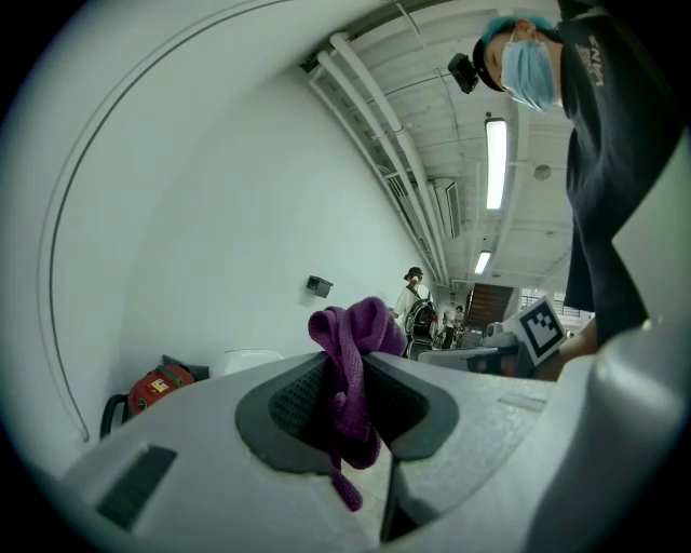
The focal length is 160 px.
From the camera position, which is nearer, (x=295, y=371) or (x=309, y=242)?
(x=295, y=371)

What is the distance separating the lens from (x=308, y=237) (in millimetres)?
1223

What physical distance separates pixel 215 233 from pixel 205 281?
262 millimetres

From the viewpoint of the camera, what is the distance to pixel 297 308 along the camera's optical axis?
120.8cm

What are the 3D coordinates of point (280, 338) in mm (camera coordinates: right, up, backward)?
(-491, -488, -1109)

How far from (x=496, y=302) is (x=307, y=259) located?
18.232 feet

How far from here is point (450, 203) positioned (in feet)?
6.642

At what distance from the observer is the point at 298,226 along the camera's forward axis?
114.3cm

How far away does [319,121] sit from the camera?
1138 millimetres

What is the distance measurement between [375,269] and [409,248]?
4.122 feet

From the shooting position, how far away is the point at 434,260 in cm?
353.9

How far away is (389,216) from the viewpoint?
2.224 m

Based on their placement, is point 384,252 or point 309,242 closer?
point 309,242

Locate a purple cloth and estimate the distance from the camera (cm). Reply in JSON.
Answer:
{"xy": [351, 335], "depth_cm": 9.9}

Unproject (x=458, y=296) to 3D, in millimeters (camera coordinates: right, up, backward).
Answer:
(3425, -734, -4424)

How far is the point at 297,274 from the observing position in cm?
118.3

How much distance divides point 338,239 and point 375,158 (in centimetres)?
132.1

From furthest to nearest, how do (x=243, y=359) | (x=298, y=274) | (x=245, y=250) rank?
(x=298, y=274) > (x=245, y=250) > (x=243, y=359)
